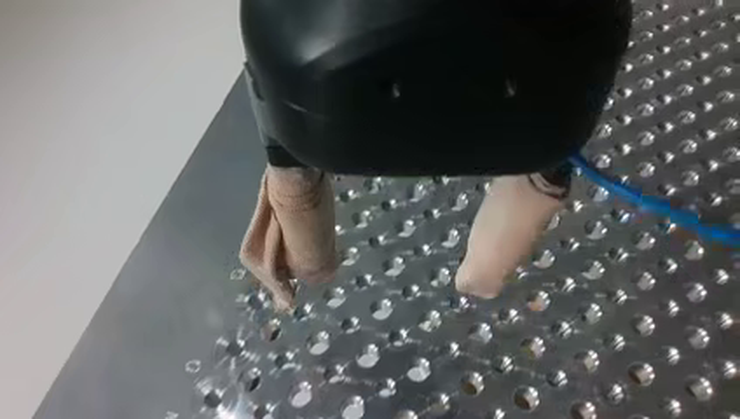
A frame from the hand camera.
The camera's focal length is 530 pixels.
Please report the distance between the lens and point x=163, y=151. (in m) From the viewpoint of this photo, point x=163, y=151 is 0.266 meters away.
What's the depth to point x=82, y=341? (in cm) The distance from the camera to point x=82, y=341 is 21.2 centimeters.
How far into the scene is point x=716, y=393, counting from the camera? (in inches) In camera coordinates, point x=716, y=393 has a depth of 7.7 inches.
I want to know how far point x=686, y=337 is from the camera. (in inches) Point x=686, y=337 is at a depth of 8.1 inches.
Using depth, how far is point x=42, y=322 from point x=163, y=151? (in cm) Measured point to point, point x=42, y=322 and point x=163, y=151 are 9.6 centimeters apart.
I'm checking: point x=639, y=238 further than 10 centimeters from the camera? yes
